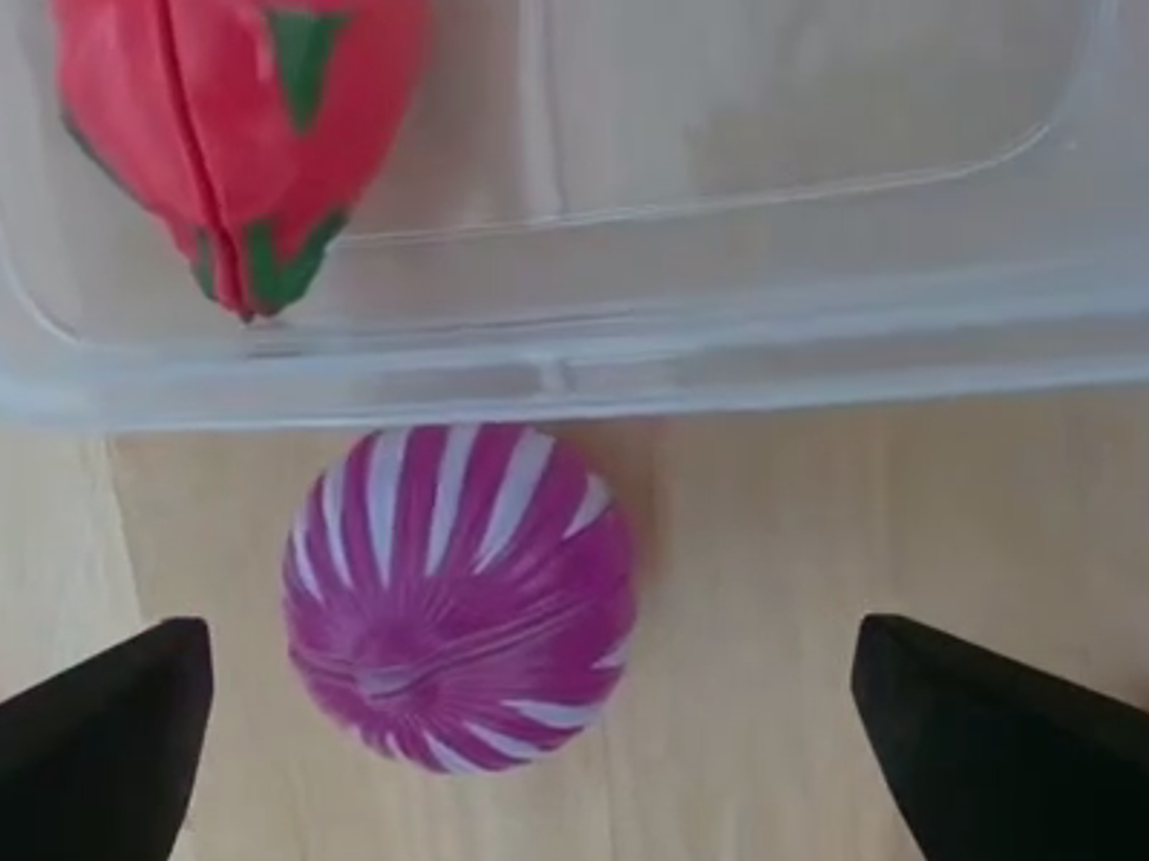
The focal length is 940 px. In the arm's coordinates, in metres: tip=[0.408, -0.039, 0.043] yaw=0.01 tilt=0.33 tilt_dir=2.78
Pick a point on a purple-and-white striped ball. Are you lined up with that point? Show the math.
Purple-and-white striped ball: at (459, 557)
Going straight down, the gripper lands at: (565, 628)
Error right in the picture ≈ -0.014 m
Error up in the picture ≈ 0.009 m
Picture right, in the arm's axes = (cos(yaw), sin(yaw)) = (cos(0.01), sin(0.01)) = (1.000, 0.010)
Picture up, in the arm's axes = (-sin(yaw), cos(yaw)) = (-0.010, 1.000)
Move = error right × picture right + error up × picture up = -0.014 × (1.000, 0.010) + 0.009 × (-0.010, 1.000) = (-0.014, 0.009) m
New position = tip + move = (0.408, -0.039) + (-0.014, 0.009) = (0.394, -0.030) m
Length of the move = √((-0.014)² + 0.009²) = 0.017 m
Lined up (within 0.02 m)? 0.017 < 0.02, so yes
